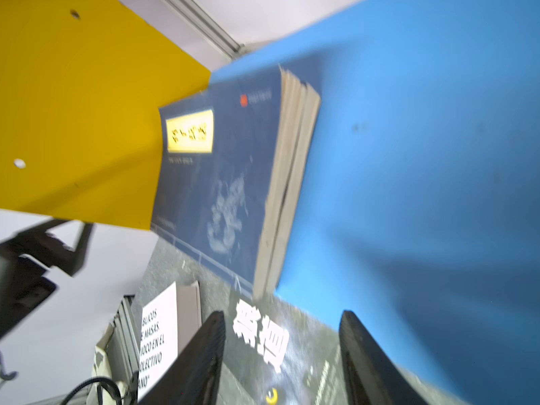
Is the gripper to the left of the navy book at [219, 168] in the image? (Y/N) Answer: N
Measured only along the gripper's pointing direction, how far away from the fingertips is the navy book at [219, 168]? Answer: Approximately 0.101 m.
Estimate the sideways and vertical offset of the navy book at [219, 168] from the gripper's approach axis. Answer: Left: 0.043 m and up: 0.027 m.
